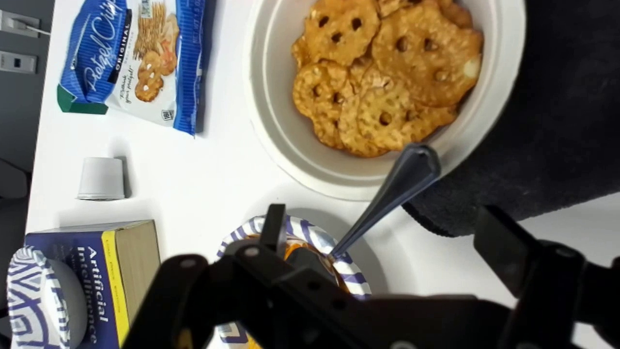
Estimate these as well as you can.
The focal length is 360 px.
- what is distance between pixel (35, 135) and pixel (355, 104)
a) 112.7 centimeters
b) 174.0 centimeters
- b
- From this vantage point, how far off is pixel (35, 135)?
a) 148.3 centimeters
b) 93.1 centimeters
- a
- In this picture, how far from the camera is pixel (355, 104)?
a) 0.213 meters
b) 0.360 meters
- a
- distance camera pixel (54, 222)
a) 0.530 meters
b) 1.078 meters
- a
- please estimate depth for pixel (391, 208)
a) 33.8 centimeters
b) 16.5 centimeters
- b
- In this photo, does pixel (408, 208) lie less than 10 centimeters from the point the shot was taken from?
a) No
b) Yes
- a
